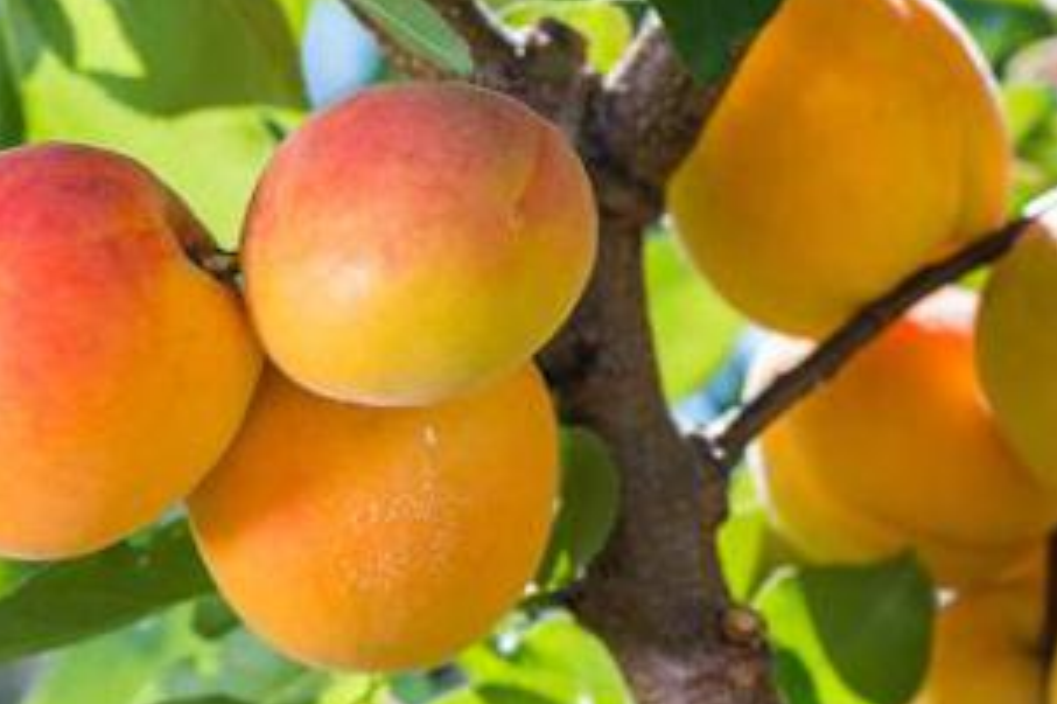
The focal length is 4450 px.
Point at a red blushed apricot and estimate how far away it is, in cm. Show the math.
Pixel: (47, 352)
Opposite edges: (43, 558), (50, 145)
Size in pixels = √((50 - 43)² + (558 - 145)²) = 413 px
Physical size ≈ 4.9 cm
Depth = focal length × physical size / size in pixels = 4450 × 4.9 / 413 = 52.8 cm
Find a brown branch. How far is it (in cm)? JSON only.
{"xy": [1009, 232], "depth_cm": 67.2}
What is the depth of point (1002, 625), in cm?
71.1
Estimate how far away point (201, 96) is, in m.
0.66
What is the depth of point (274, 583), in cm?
55.4
